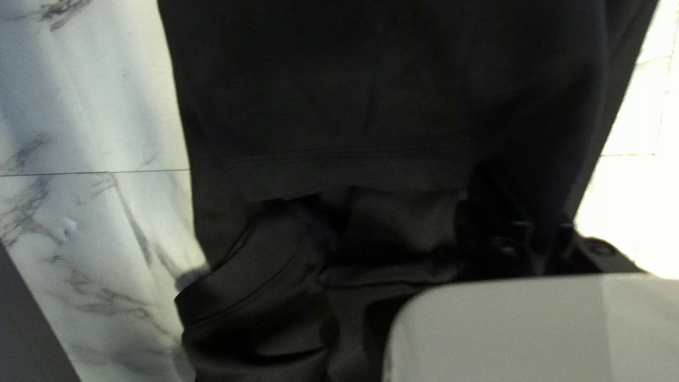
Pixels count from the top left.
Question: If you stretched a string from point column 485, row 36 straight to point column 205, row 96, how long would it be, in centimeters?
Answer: 11.5 cm

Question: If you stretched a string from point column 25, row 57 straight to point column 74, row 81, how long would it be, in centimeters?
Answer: 3.6 cm

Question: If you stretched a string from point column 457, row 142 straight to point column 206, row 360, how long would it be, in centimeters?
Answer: 20.4 cm

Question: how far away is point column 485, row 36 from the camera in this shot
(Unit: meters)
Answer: 0.132 m

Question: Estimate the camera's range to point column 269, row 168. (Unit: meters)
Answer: 0.175 m

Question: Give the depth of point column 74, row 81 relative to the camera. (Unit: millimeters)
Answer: 233 mm

